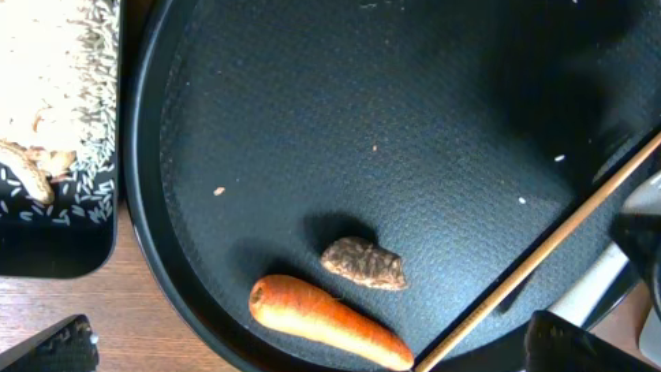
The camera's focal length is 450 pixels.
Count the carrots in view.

There is one carrot.

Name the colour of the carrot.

Orange

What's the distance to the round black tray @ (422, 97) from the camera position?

about 26.5 centimeters

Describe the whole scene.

A round black tray sits on a brown wood-grain surface, holding an orange carrot, a rough brown lump and a long thin tan stick. To the left is a dark container with many small white grains and some tan pieces in it. Dark gripper tips show at the bottom corners, and a white and black object is partly visible at the right edge.

